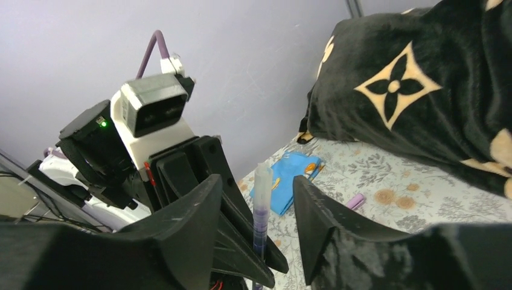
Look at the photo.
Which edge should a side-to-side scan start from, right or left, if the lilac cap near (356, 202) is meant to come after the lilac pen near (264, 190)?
left
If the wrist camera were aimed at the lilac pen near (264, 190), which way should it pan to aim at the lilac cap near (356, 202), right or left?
right
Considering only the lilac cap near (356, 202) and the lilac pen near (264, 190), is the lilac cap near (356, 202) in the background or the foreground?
the background
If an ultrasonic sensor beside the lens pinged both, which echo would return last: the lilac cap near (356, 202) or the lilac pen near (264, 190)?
the lilac cap
